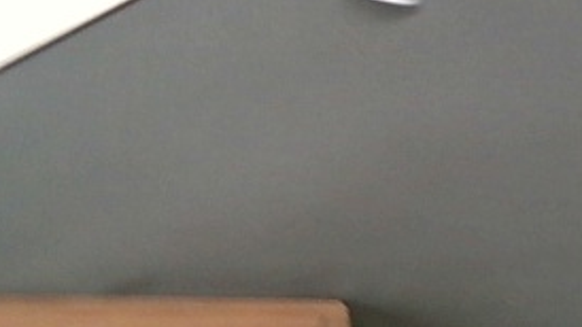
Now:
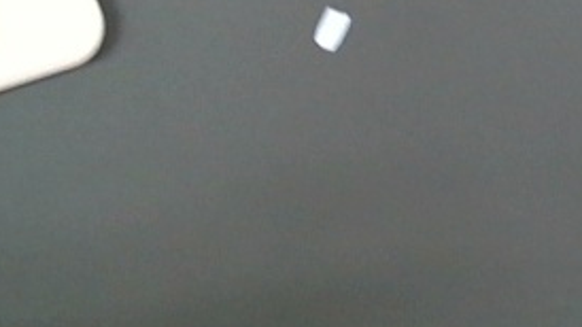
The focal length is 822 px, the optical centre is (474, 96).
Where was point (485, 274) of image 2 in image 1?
out of view
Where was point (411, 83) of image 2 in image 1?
out of view
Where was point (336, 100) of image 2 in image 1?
out of view
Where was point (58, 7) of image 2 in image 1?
out of view
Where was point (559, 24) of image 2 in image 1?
out of view
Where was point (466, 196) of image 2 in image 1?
out of view
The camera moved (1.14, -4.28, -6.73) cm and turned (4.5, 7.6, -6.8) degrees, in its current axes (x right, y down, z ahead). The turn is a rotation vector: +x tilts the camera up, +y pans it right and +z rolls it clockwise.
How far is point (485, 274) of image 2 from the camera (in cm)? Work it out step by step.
In image 1: out of view, so can't triangulate
Estimated depth: about 67.8 cm
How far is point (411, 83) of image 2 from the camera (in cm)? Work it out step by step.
In image 1: out of view, so can't triangulate
Estimated depth: about 64.0 cm
